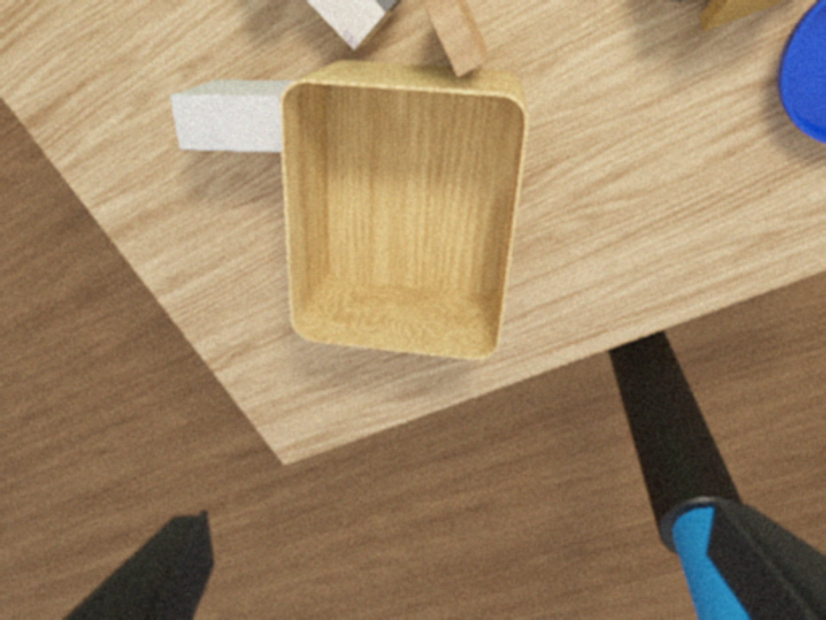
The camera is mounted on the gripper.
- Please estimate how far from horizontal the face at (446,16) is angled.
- 0°.
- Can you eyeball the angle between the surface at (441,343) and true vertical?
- 0°.
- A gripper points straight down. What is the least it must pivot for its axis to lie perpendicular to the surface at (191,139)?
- 1°.
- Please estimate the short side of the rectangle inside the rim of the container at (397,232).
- 0.156 metres.
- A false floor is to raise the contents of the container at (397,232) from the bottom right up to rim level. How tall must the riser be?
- 0.109 metres.
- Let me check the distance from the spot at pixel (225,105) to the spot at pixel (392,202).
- 0.159 metres.
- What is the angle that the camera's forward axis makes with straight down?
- 29°.
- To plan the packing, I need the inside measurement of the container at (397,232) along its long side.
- 0.189 metres.
